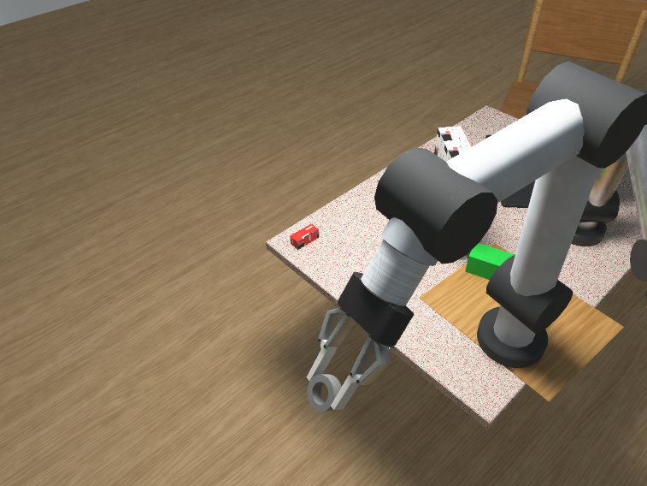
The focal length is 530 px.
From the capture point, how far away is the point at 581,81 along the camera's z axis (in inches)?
28.05

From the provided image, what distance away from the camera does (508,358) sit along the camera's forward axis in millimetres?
1090

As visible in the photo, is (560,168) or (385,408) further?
(385,408)

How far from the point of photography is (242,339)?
1.947 meters

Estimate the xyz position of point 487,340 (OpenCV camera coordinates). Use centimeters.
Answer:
(34.8, 20.8, 111.7)

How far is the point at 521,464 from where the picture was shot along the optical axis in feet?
5.232

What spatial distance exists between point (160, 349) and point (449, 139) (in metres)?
1.286

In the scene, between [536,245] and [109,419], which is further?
[109,419]

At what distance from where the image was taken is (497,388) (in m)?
1.078

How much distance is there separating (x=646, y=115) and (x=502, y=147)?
0.218m

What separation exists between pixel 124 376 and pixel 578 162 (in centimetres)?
163.2

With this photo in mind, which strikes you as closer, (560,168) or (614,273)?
(560,168)

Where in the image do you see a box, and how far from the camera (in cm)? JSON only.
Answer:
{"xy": [304, 236], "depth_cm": 136.9}

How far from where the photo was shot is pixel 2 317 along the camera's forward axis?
2.049m

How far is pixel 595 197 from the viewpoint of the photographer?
1273 millimetres

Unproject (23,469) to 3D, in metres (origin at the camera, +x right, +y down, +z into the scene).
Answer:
(-0.926, 0.698, 1.618)

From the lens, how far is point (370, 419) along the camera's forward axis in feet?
5.605

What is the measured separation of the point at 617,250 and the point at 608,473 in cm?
70.9
